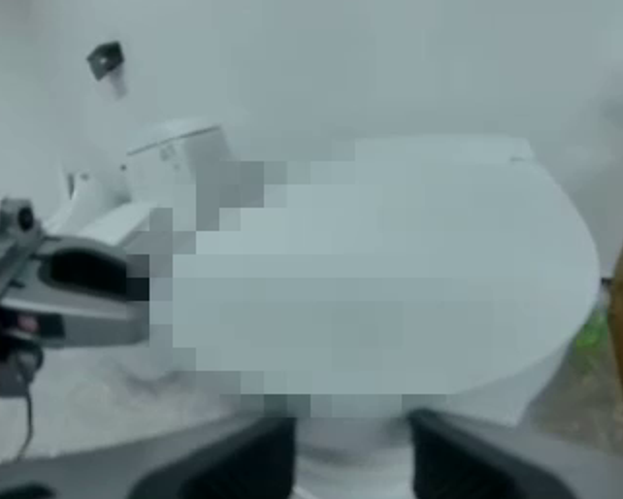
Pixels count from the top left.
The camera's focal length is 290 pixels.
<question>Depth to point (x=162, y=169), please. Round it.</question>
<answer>about 34 inches</answer>
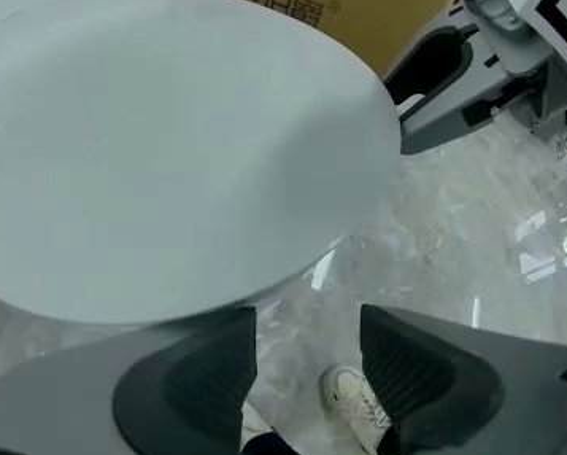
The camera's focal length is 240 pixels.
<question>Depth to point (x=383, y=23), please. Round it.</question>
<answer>about 16 inches</answer>
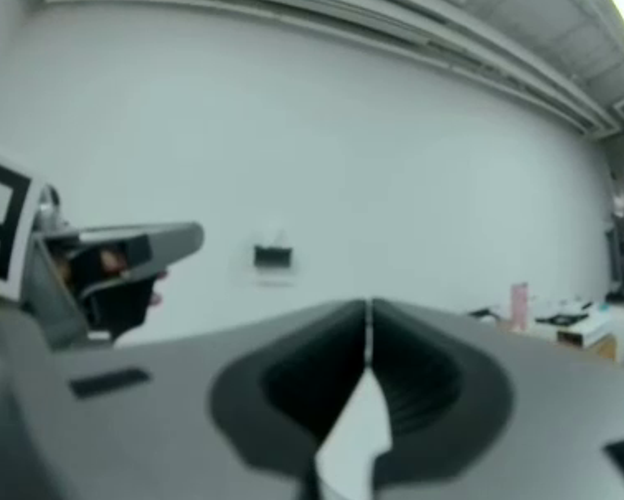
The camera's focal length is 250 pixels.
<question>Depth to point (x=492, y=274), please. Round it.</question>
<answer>about 58 inches</answer>
